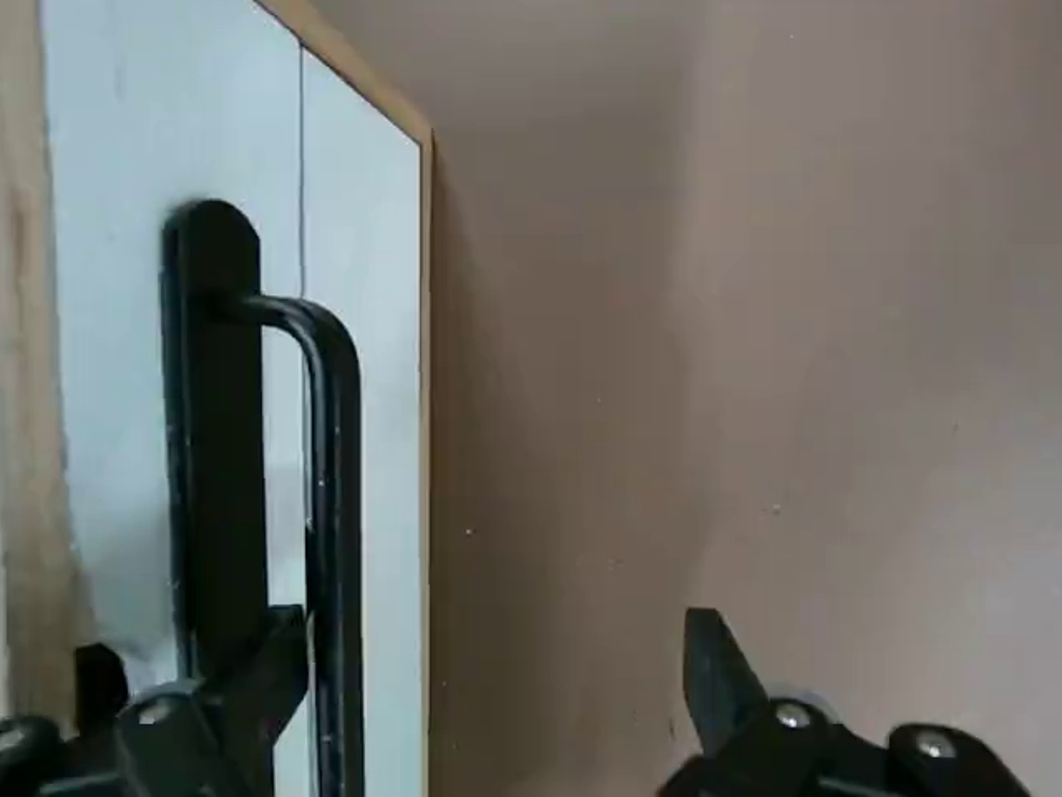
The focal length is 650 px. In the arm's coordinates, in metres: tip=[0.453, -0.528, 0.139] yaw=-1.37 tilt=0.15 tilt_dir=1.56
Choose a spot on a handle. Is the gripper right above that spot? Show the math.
Handle: pixel (216, 308)
Spot straight below the gripper: (566, 489)
Gap right in the image ≈ -0.057 m
Gap up in the image ≈ 0.074 m
Image right, in the arm's axes = (cos(yaw), sin(yaw)) = (cos(-1.37), sin(-1.37)) = (0.199, -0.980)
Image up, in the arm's axes = (-sin(yaw), cos(yaw)) = (0.980, 0.199)
Move = gap right × image right + gap up × image up = -0.057 × (0.199, -0.980) + 0.074 × (0.980, 0.199) = (0.061, 0.071) m
Target = tip + move = (0.453, -0.528) + (0.061, 0.071) = (0.514, -0.457) m
Distance to move = √(0.061² + 0.071²) = 0.094 m
Lined up (within 0.02 m)? 0.094 ≥ 0.02, so no
